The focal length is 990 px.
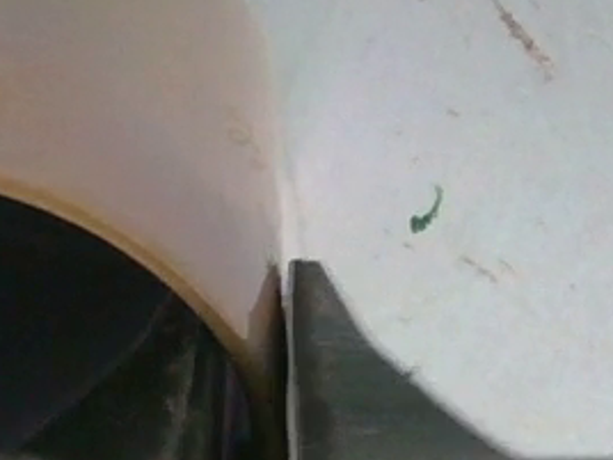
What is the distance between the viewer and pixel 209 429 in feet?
0.279

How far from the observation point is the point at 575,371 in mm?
242

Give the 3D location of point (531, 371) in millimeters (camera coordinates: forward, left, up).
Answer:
(242, -54, -34)

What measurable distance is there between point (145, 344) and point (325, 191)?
12.9cm

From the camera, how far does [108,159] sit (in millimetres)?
104

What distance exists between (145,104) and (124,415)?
0.044 metres

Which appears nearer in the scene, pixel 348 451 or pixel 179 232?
pixel 348 451

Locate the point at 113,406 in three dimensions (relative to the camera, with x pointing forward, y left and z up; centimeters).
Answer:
(9.0, 1.8, -1.6)

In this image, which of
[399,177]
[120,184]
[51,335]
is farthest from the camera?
[399,177]

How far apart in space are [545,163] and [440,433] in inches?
6.13

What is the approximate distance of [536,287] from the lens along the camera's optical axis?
9.31 inches

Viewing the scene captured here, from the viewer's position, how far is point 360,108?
22.6cm

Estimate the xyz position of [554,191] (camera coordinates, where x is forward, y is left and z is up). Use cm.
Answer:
(23.1, -5.8, 0.9)

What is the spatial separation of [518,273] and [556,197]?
0.066 ft

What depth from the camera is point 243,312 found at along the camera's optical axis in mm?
111

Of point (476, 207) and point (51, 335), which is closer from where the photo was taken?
point (51, 335)

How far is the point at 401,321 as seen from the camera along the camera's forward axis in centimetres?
23.8

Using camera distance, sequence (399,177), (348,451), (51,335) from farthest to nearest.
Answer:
1. (399,177)
2. (51,335)
3. (348,451)

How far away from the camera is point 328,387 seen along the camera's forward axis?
94 millimetres

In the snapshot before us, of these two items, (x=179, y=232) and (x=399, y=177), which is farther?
(x=399, y=177)

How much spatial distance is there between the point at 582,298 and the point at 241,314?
14.7 centimetres

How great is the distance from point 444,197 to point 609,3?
57 mm

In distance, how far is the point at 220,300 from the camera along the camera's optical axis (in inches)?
4.10
